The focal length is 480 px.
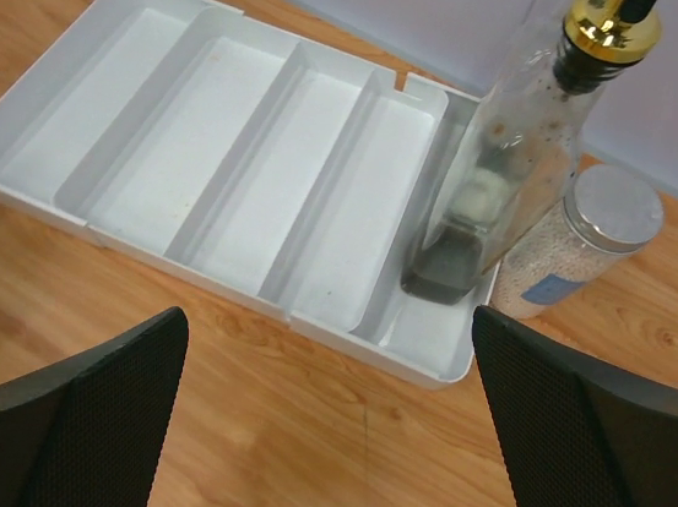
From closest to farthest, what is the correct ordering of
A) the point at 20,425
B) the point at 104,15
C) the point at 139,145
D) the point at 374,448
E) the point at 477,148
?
1. the point at 20,425
2. the point at 477,148
3. the point at 374,448
4. the point at 139,145
5. the point at 104,15

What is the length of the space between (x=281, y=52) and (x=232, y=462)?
391 millimetres

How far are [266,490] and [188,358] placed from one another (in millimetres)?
114

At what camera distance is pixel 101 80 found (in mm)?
467

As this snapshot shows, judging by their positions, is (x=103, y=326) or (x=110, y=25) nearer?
(x=103, y=326)

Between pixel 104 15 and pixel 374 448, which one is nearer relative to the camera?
pixel 374 448

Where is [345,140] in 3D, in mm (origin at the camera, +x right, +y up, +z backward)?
(6, 109, -459)

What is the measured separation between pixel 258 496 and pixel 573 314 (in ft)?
0.984

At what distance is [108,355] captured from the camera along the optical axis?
0.100m

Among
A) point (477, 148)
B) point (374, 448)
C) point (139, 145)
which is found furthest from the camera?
point (139, 145)

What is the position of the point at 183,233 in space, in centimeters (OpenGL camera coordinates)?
(-12.8, 1.7, -38.8)

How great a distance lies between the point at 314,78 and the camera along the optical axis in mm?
492

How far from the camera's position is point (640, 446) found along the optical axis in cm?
7.0

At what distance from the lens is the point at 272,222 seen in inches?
16.52

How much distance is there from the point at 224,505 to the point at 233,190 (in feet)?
0.834

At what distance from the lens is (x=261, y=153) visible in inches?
17.63

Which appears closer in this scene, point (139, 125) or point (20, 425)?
point (20, 425)

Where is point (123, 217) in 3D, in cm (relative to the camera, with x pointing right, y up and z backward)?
(-18.6, 3.1, -40.6)

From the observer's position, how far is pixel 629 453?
72 mm

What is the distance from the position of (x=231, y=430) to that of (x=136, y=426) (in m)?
0.259

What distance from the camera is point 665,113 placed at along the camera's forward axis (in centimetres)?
45.0

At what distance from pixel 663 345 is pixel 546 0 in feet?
1.064

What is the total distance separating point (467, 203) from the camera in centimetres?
29.0
